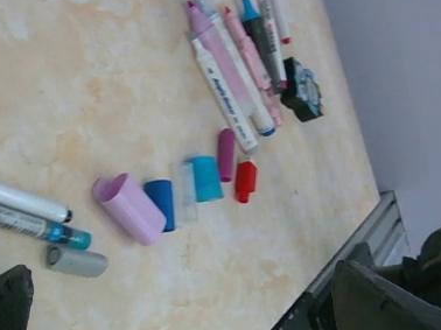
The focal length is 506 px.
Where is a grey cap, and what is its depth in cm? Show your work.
Position in the image: (76, 261)
Edge pixels: (46, 256), (107, 268)
Apparent size = √((107 − 46)² + (268 − 256)²) = 62 px
Real size ≈ 3.2 cm
Distance from the camera = focal length × real size ÷ apparent size = 506 × 3.2 ÷ 62 = 26.1 cm
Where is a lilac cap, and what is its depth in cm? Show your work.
Position in the image: (128, 207)
Edge pixels: (105, 178), (158, 240)
Apparent size = √((158 − 105)² + (240 − 178)²) = 82 px
Real size ≈ 4.6 cm
Distance from the camera = focal length × real size ÷ apparent size = 506 × 4.6 ÷ 82 = 28.4 cm
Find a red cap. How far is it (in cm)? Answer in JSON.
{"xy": [245, 179], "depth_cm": 40.1}
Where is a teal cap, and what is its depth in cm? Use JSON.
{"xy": [205, 178], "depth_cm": 35.0}
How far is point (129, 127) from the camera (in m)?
0.314
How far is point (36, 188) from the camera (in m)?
0.249
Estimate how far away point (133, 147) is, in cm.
31.4
